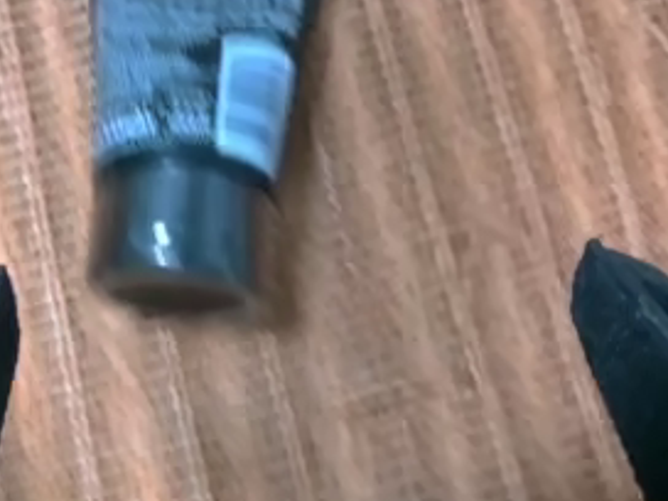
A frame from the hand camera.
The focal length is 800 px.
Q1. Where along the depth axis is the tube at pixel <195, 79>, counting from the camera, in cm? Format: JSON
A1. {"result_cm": 20.3}

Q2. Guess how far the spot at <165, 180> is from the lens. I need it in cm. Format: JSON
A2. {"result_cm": 19.1}

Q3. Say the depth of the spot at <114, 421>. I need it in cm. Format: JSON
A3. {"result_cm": 22.2}

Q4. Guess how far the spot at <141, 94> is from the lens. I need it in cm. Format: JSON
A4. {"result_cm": 20.0}

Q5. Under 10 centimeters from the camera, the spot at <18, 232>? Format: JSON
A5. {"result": false}

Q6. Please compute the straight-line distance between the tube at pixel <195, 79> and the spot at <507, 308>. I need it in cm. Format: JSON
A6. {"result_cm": 11.6}

